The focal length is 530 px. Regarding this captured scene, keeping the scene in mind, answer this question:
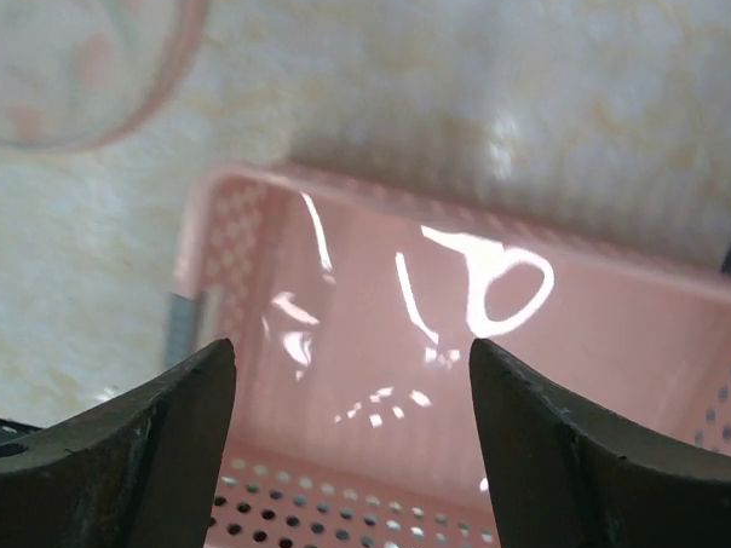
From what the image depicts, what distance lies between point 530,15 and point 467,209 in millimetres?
100

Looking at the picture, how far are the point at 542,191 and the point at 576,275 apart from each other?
52 millimetres

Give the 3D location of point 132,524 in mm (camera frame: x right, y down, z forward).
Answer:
(-36, 39, 80)

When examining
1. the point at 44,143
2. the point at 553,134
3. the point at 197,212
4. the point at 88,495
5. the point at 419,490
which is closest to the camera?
the point at 88,495

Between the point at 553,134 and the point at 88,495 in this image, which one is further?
the point at 553,134

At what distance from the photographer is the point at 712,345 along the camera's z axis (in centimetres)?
29.3

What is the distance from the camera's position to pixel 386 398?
0.33 metres

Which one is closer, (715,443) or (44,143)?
(715,443)

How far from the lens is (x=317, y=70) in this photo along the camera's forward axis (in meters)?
0.28

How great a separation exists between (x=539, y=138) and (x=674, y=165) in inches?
2.80

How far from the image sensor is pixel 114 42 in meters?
0.28

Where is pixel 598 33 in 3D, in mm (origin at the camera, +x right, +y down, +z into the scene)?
(114, -118, 254)

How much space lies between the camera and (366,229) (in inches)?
11.78

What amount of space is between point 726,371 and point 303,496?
263mm

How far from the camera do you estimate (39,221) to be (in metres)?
0.32

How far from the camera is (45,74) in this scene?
0.955 ft

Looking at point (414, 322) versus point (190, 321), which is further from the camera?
point (414, 322)

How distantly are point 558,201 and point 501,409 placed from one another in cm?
19.5

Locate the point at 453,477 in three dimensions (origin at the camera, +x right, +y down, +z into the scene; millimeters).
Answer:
(58, 135, 346)

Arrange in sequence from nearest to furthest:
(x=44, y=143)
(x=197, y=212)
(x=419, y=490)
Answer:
(x=197, y=212) → (x=44, y=143) → (x=419, y=490)

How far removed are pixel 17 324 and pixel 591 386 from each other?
372 mm

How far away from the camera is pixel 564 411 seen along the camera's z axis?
91 mm

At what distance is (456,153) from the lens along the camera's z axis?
280 mm
